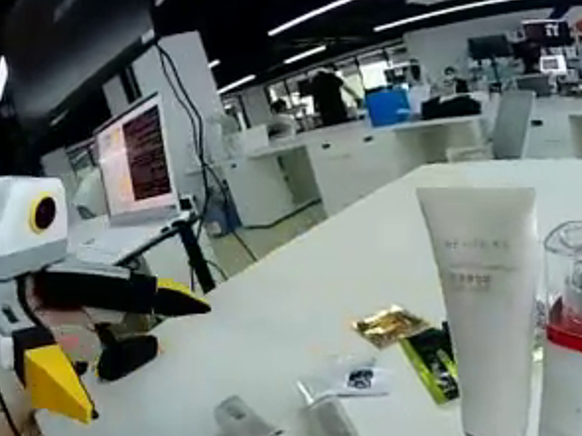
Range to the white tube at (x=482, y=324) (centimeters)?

About 19 centimeters.

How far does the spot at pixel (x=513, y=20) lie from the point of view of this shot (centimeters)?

About 546 centimeters.

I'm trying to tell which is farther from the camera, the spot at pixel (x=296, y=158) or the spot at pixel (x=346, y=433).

The spot at pixel (x=296, y=158).

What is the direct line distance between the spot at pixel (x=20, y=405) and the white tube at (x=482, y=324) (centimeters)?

About 91 centimeters.

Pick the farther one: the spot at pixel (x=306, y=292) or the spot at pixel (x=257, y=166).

The spot at pixel (x=257, y=166).

